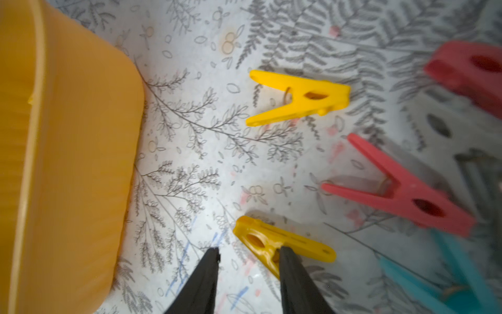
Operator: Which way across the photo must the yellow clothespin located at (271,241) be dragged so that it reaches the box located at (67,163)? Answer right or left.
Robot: left
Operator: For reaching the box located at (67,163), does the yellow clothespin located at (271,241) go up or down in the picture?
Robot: up
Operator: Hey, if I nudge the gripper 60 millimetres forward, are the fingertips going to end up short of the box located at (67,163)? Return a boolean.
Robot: false
